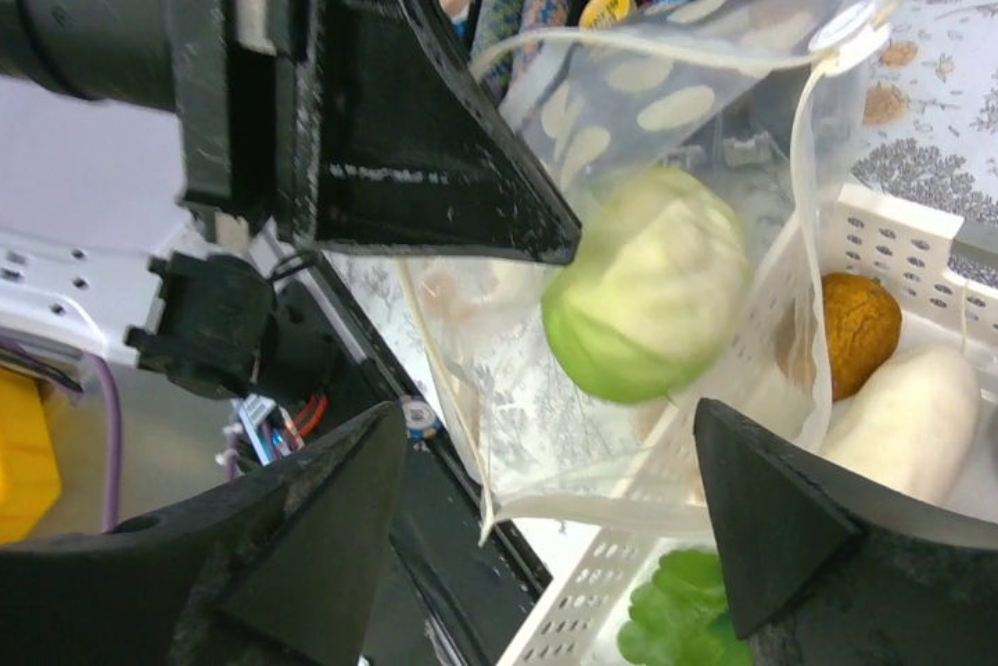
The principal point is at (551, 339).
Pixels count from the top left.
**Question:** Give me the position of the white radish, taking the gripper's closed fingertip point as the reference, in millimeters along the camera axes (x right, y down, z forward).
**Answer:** (149, 25, 104)

